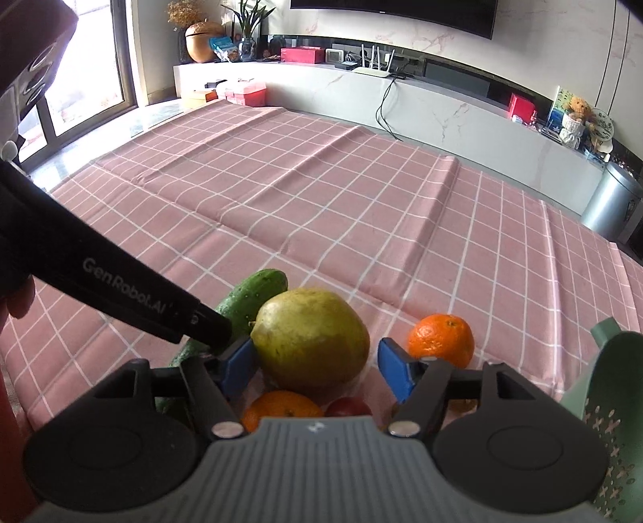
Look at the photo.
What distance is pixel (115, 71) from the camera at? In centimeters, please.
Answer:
166.8 centimeters
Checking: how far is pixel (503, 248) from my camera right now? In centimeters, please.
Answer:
29.4 centimeters
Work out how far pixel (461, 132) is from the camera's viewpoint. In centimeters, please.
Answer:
131.8 centimeters
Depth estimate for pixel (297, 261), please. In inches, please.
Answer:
10.4 inches
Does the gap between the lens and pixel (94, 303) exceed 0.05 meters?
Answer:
yep
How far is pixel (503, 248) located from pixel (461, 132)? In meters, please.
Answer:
1.350 meters
